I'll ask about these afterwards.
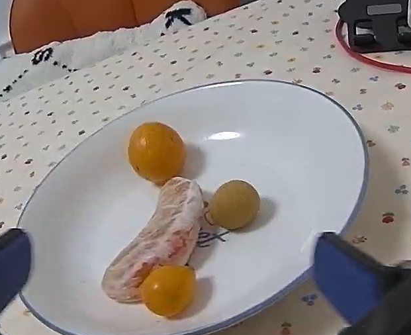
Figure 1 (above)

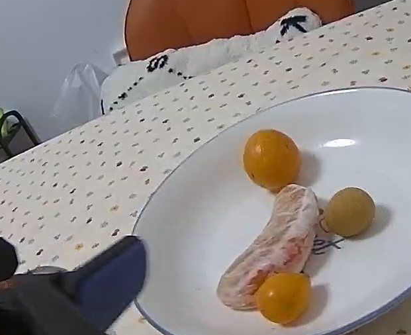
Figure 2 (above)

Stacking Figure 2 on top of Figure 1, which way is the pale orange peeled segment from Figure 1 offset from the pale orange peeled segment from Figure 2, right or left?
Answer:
left
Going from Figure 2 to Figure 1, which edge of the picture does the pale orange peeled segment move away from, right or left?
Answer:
right
